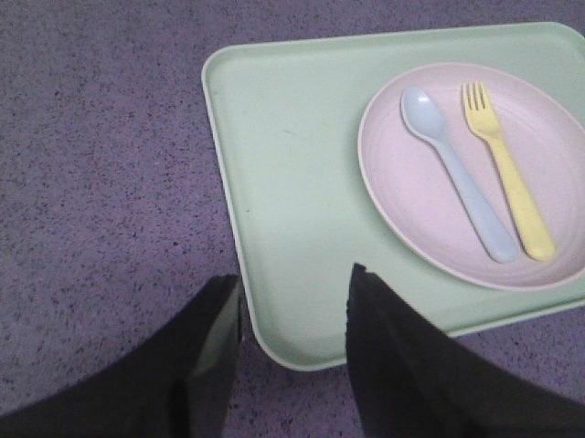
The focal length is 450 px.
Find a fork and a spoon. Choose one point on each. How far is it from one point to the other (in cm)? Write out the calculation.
Fork: pixel (482, 120), depth ≈ 38.3 cm
Spoon: pixel (425, 120), depth ≈ 36.9 cm
Gap in the image plane ≈ 5.2 cm
Depth gap = 38.3 - 36.9 = 1.4 cm
Distance = √(gap in the image plane² + depth gap²) = √(5.2² + 1.4²) = 5.4 cm
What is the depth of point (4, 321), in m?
0.27
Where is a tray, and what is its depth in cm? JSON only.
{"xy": [287, 102], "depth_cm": 37.4}
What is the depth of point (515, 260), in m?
0.33
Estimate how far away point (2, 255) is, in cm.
28.9
